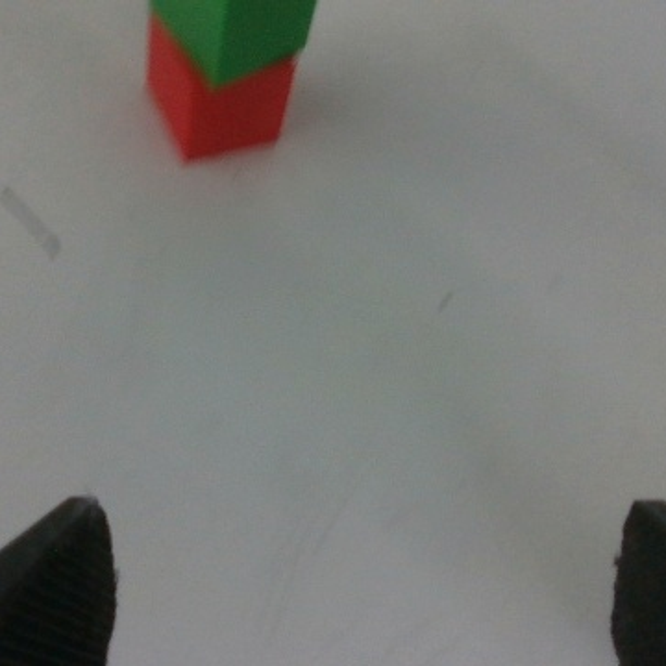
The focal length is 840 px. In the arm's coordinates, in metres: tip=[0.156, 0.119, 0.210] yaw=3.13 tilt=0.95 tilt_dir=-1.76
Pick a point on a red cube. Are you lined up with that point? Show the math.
Red cube: at (224, 102)
Going straight down, the gripper lands: below the picture
Offset right in the picture ≈ -0.018 m
Offset up in the picture ≈ 0.250 m
Picture right, in the arm's axes = (cos(yaw), sin(yaw)) = (cos(3.13), sin(3.13)) = (-1.000, 0.012)
Picture up, in the arm's axes = (-sin(yaw), cos(yaw)) = (-0.012, -1.000)
Move = offset right × picture right + offset up × picture up = -0.018 × (-1.000, 0.012) + 0.250 × (-0.012, -1.000) = (0.015, -0.250) m
Goal = tip + move = (0.156, 0.119) + (0.015, -0.250) = (0.171, -0.131) m
Length of the move = √(0.015² + (-0.250)²) = 0.250 m
Lined up (within 0.02 m)? 0.250 ≥ 0.02, so no
